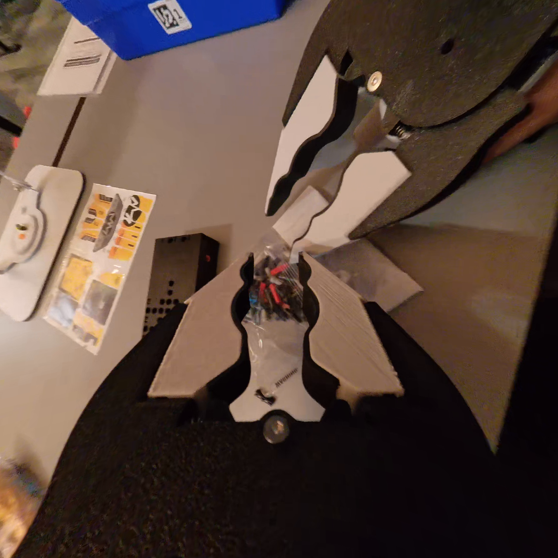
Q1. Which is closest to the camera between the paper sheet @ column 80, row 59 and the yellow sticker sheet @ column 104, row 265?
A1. The yellow sticker sheet, it seems.

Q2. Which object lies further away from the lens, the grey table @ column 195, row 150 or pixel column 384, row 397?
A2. The farther one is the grey table @ column 195, row 150.

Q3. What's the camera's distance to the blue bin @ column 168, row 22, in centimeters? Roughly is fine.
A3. 28 cm.

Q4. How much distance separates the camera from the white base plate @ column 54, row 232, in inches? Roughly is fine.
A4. Close to 13 in.

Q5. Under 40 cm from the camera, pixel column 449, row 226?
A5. Yep.

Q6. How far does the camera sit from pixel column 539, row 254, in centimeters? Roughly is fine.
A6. Close to 14 cm.

